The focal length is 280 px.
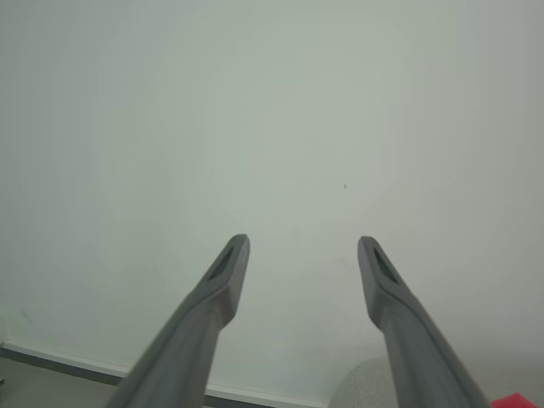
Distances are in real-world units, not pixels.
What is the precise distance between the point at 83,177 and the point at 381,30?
2.214 feet

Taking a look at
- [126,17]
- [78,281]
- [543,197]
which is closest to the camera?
[543,197]

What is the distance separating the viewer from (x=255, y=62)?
51.1cm

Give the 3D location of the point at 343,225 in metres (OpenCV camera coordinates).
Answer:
(0.134, 0.042, 0.515)

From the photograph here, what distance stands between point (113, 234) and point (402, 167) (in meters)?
0.641

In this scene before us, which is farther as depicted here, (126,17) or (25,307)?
(25,307)

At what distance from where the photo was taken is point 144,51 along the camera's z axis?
56.9 centimetres

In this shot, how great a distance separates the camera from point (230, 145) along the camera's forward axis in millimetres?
553

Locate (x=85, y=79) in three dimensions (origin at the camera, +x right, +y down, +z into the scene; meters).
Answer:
(-0.381, -0.254, 0.619)

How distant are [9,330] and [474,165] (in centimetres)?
129.0

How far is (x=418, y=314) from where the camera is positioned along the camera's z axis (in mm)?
67

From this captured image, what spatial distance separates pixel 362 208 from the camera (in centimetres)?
49.9

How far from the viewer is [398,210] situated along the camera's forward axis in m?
0.480

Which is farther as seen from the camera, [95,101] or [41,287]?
[41,287]

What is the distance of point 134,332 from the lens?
2.355 ft

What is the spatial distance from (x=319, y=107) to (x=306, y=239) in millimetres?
245

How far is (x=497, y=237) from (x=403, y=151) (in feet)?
0.740

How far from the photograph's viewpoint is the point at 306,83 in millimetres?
491

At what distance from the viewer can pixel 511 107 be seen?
398mm

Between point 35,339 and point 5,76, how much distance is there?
71.0 centimetres

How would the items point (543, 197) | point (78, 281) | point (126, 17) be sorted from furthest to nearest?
point (78, 281), point (126, 17), point (543, 197)

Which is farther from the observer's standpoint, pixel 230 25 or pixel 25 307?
pixel 25 307

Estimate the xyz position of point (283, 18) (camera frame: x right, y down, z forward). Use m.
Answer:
(0.019, -0.310, 0.483)
